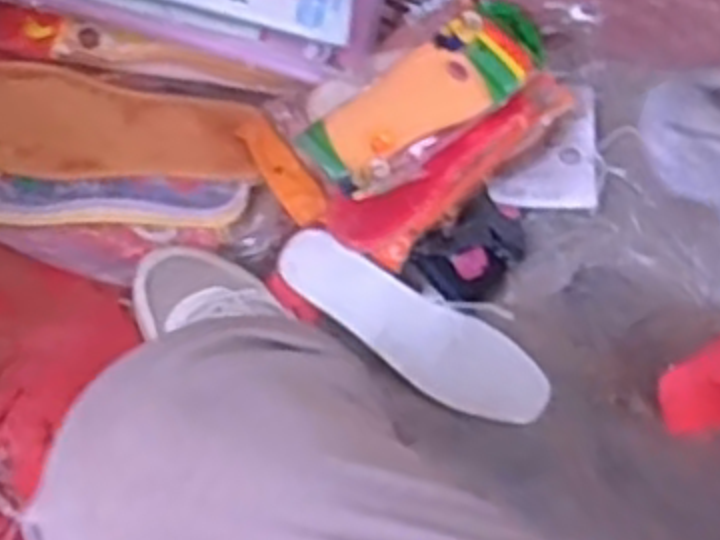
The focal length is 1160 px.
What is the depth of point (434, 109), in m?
0.866
